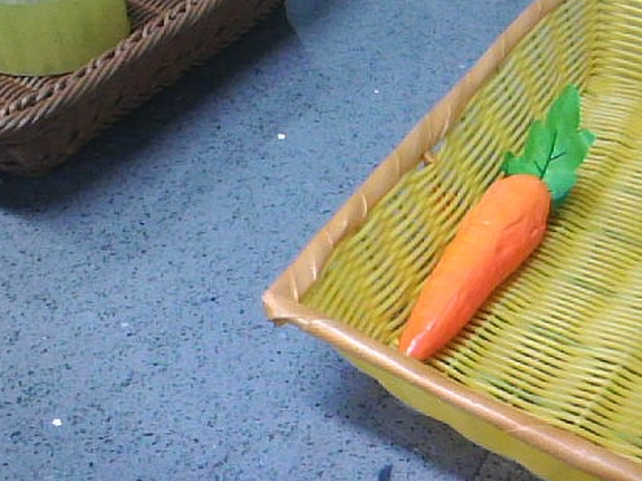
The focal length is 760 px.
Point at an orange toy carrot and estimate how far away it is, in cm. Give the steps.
Position in the image: (501, 229)
Edges: (472, 208), (533, 250)
Span in the image = sqrt((533 - 472)**2 + (250 - 208)**2) = 74 px
True span ~ 3.8 cm
Depth = focal length * true span / span in the image = 760 * 3.8 / 74 = 39.0 cm
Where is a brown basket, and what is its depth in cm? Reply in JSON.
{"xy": [16, 124], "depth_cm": 38.7}
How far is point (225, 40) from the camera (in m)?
0.545
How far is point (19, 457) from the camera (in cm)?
33.8
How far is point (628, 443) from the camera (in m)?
0.342
